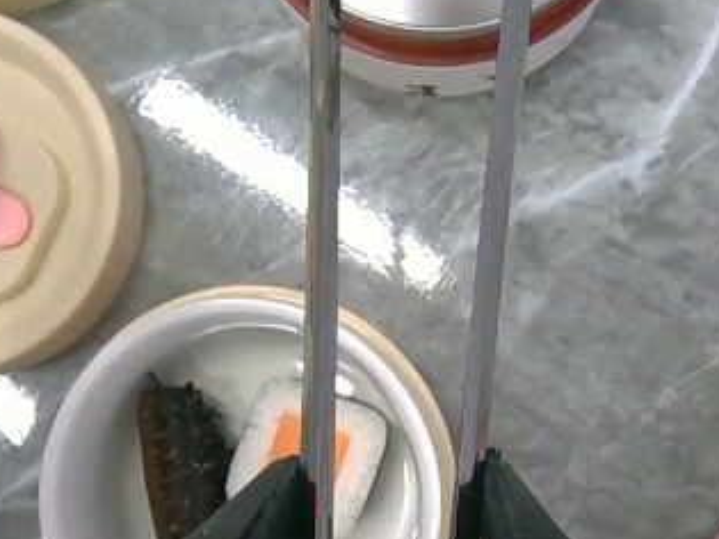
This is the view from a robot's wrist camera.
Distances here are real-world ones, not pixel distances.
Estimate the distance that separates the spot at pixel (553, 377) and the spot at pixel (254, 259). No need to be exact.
11 cm
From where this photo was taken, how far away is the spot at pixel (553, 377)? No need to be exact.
29 cm
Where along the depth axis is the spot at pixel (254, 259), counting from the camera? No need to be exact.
30 cm
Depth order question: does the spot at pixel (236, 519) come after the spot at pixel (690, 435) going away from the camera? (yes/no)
no
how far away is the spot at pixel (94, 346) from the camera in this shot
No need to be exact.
30 cm
